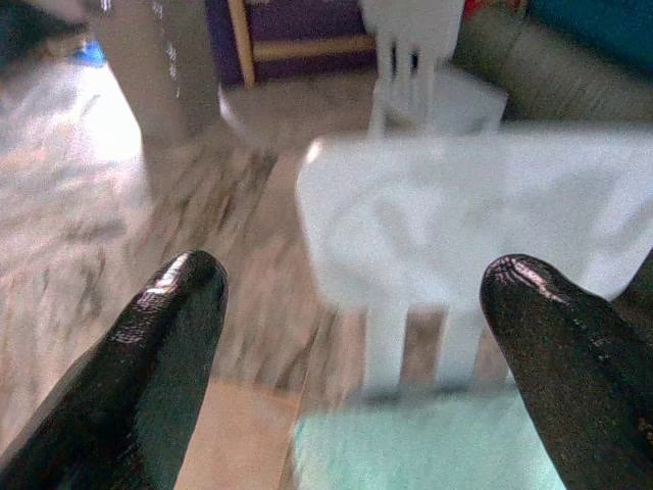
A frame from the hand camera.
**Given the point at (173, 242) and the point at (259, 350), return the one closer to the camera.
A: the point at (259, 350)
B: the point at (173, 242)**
A

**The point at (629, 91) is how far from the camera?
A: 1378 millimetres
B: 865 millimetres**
B

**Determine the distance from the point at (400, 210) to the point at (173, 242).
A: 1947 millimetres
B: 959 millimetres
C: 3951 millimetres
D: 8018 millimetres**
B

